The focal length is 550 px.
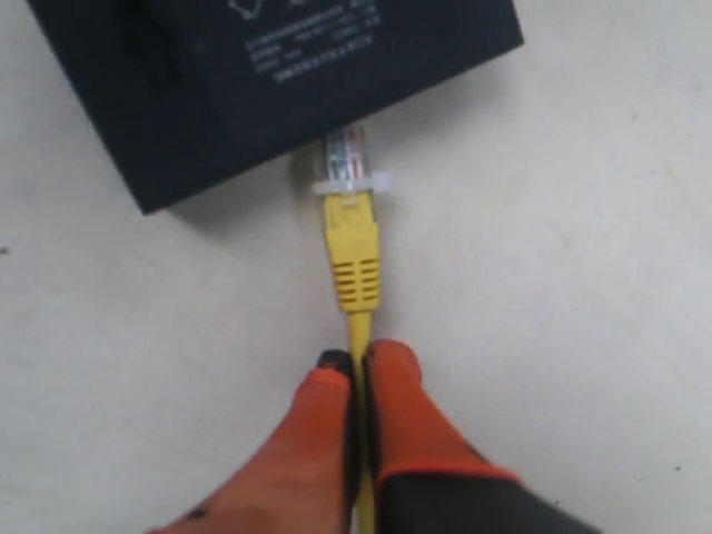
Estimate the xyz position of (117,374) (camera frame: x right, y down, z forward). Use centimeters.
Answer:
(-5.3, 2.9, 12.3)

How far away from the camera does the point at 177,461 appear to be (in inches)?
5.17

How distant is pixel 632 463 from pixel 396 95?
0.494ft

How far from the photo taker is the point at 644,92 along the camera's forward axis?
6.10 inches

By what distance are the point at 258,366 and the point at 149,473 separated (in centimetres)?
3.5

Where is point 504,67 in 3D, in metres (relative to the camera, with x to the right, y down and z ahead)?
(0.038, -0.045, 0.140)

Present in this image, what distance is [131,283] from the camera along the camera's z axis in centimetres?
12.0

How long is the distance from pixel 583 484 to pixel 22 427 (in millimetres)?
159

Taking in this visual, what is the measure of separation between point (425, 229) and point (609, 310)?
0.067 metres

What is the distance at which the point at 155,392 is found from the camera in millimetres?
127

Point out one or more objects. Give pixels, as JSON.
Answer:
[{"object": "yellow ethernet cable", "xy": [354, 249]}, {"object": "clear plug", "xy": [347, 157]}]

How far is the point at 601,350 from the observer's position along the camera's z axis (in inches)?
6.60

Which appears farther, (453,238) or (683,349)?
(683,349)

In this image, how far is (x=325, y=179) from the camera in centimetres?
11.5

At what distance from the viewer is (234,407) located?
133 millimetres

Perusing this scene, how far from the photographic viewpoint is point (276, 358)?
0.134 m

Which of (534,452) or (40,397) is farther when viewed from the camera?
(534,452)

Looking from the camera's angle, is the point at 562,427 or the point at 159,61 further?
the point at 562,427
